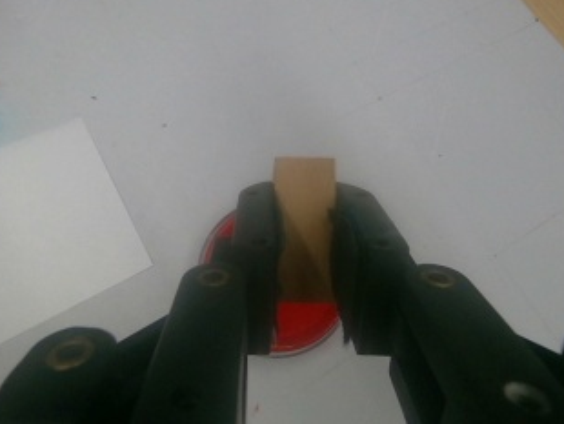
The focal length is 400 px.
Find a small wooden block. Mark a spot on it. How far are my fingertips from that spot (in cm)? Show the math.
Where the fingertips would meet: pixel (301, 228), depth ≈ 11.2 cm
Small wooden block: pixel (304, 175), depth ≈ 9.7 cm
Forward = object depth - fingertip depth = 9.7 - 11.2 = -1.5 cm
Right of the fingertips ≈ 0.0 cm
Down from the fingertips ≈ -1.4 cm
Total distance = √(forward² + right² + down²) = √((-1.5)² + 0.0² + (-1.4)²) = 2.1 cm
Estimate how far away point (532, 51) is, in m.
0.285
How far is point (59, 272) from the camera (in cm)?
20.2
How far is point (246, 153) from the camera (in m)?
0.234
